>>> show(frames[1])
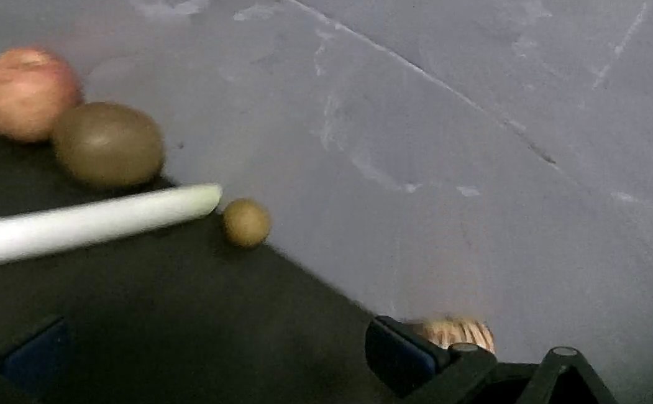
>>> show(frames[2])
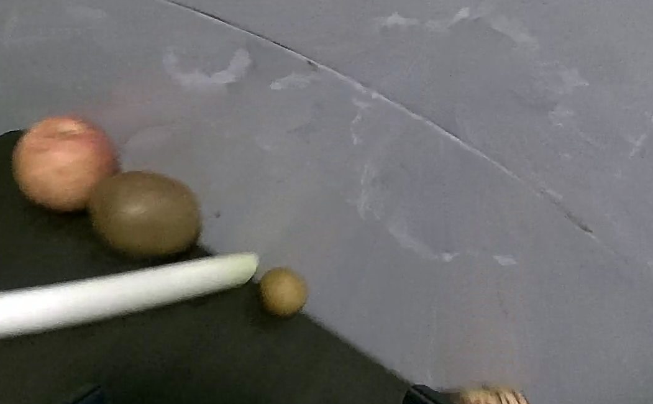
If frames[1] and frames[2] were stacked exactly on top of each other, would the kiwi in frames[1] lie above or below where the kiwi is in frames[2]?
above
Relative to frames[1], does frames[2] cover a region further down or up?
up
